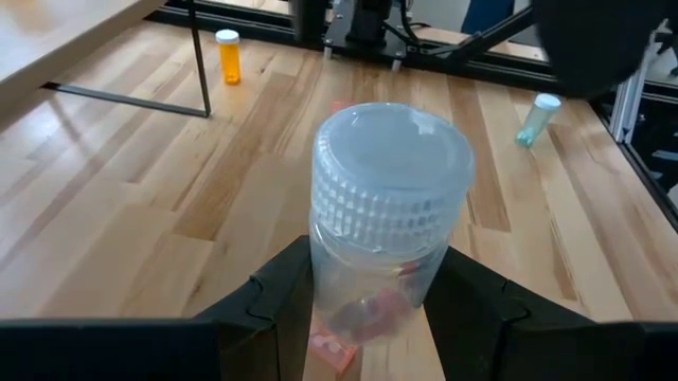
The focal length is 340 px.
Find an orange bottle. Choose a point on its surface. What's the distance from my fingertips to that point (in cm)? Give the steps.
Where the fingertips would meet: at (373, 253), depth ≈ 11.0 cm
Orange bottle: at (227, 36), depth ≈ 41.5 cm
Forward = object depth − fingertip depth = 41.5 − 11.0 = 30.5 cm
Right of the fingertips ≈ -14.9 cm
Down from the fingertips ≈ -21.0 cm
Straight-line distance = √(forward² + right² + down²) = √(30.5² + (-14.9)² + (-21.0)²) = 39.9 cm
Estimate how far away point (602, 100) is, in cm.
52.6
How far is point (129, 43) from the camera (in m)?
0.49
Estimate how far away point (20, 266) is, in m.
0.25
